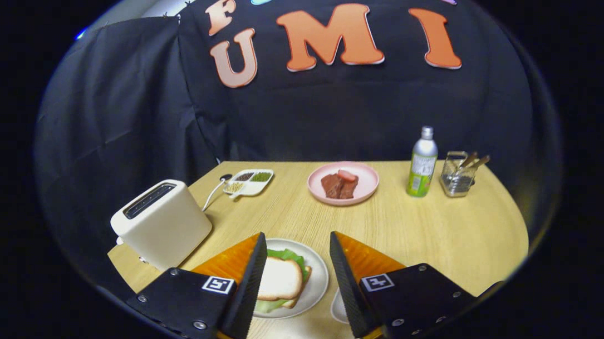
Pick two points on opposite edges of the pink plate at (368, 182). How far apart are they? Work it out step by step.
Real size ~ 20.5 cm
Edges: (307, 183), (378, 183)
Apparent size = 378 - 307 = 71 px
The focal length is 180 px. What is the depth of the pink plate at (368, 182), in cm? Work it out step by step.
Depth = focal length * real size / apparent size = 180 * 20.5 / 71 = 52.0 cm
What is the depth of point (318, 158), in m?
0.814
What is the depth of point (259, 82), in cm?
73.1
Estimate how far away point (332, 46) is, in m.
0.523
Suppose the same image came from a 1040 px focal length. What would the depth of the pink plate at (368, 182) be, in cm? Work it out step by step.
Depth = focal length * real size / apparent size = 1040 * 20.5 / 71 = 300.3 cm
